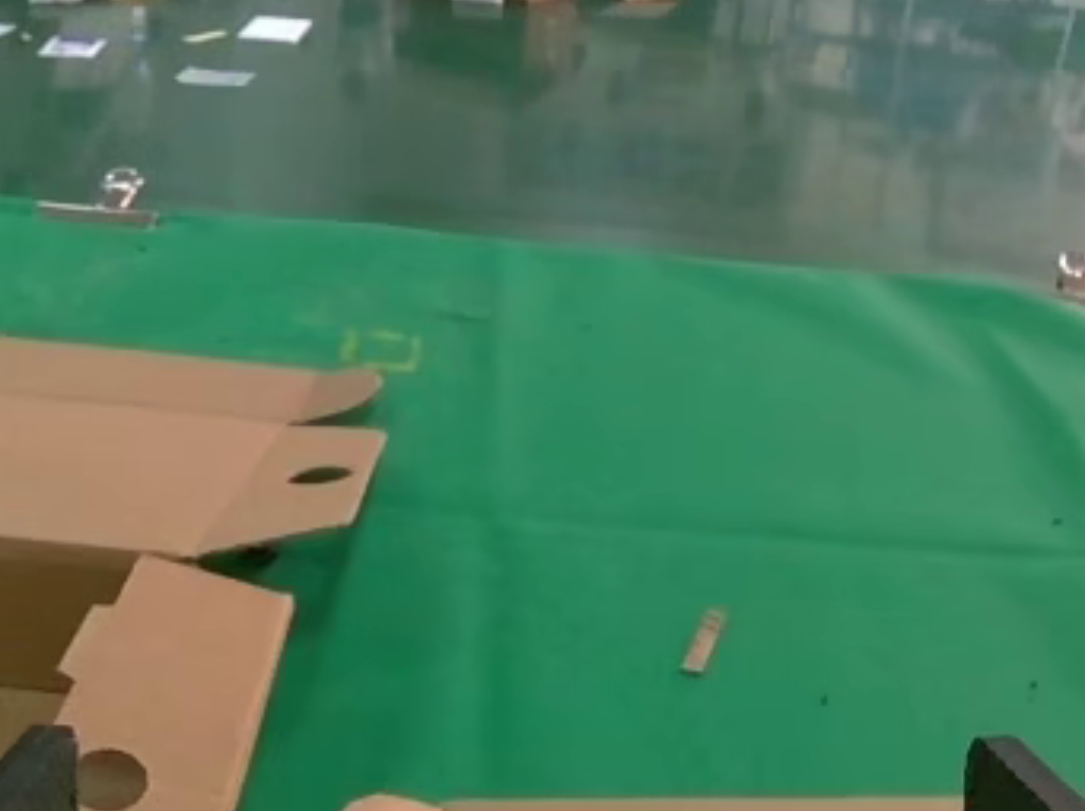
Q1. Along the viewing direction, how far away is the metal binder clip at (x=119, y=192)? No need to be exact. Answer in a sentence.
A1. Looking through the camera, the metal binder clip at (x=119, y=192) is about 32 inches away.

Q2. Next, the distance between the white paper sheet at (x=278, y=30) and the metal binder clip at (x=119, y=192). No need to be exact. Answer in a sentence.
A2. The white paper sheet at (x=278, y=30) and the metal binder clip at (x=119, y=192) are 118 inches apart.

